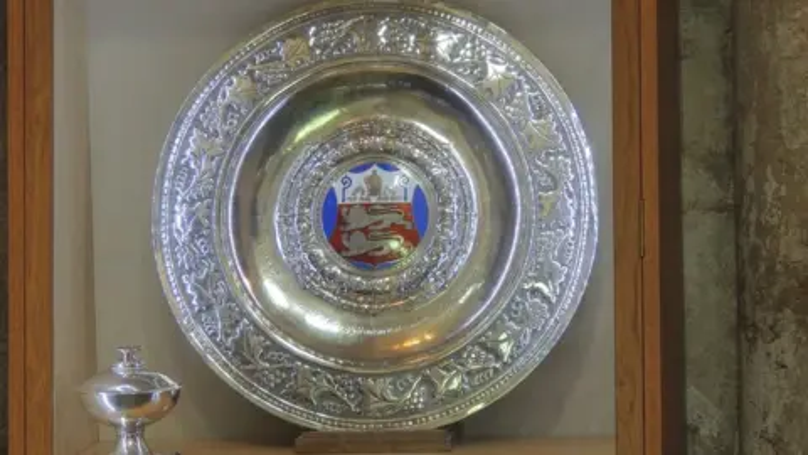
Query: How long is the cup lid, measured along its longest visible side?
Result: about 0.11 metres
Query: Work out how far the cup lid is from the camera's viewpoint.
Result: about 2.01 metres
